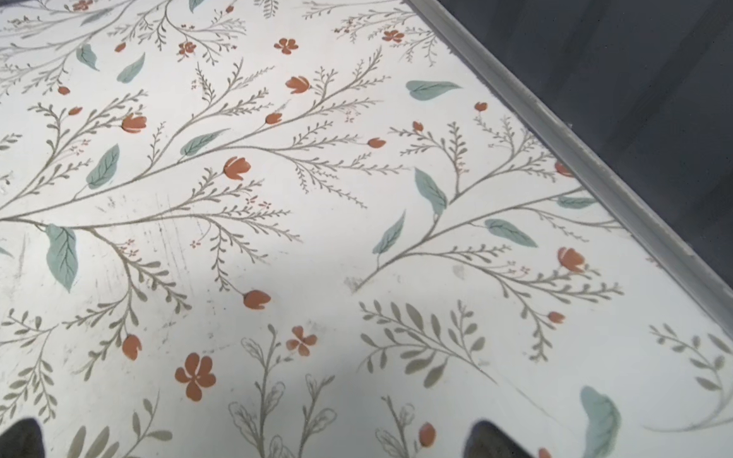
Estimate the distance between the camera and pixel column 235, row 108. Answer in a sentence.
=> It's about 25.0 centimeters away.
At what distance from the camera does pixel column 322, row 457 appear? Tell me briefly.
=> Estimated at 16.3 centimeters.
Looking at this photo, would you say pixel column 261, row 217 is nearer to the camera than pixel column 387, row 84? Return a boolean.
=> true
